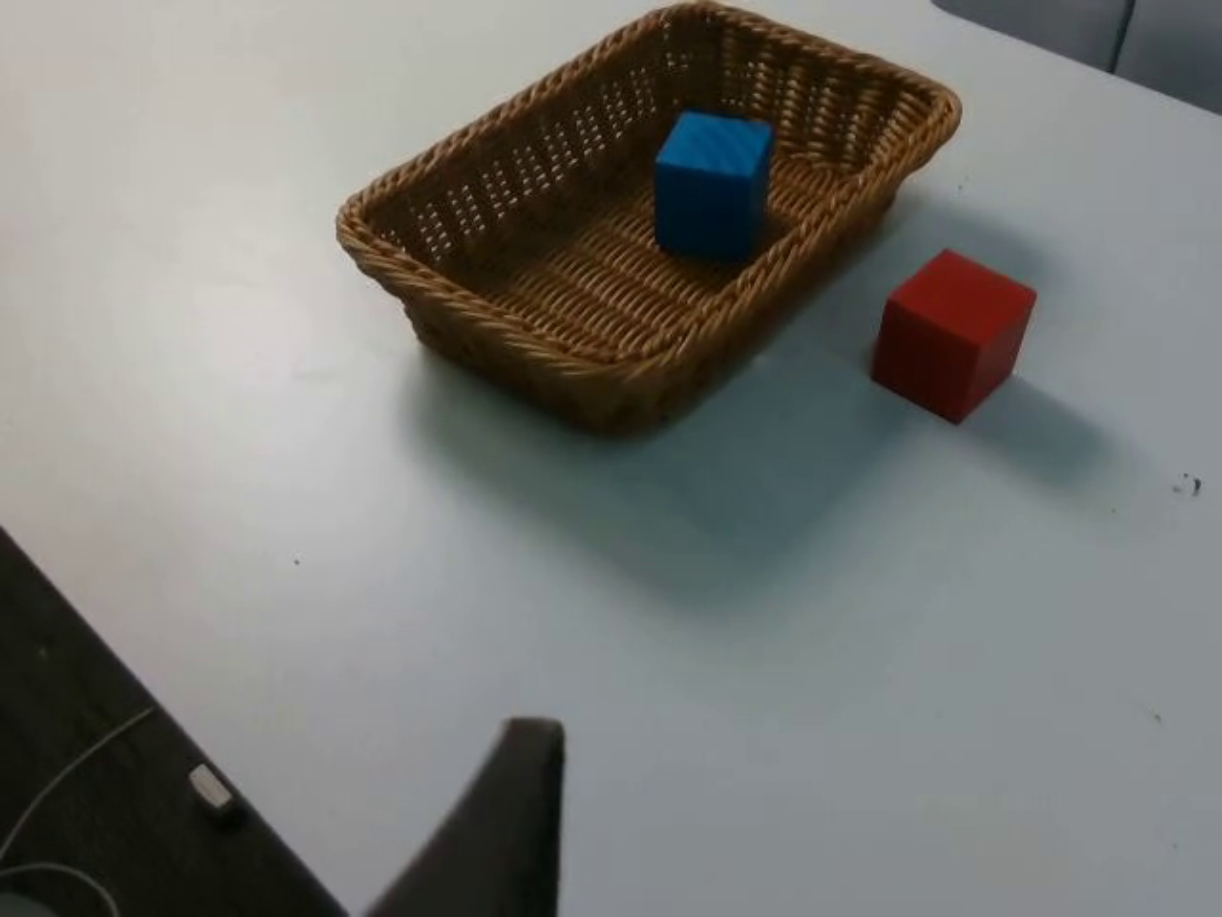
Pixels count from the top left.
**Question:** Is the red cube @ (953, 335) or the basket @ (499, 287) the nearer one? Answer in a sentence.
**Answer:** Of the red cube @ (953, 335) and the basket @ (499, 287), the shallower in depth is the red cube.

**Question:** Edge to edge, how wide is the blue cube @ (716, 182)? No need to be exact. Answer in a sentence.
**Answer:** To fit around the blue cube @ (716, 182), the fingers should spread 59 millimeters.

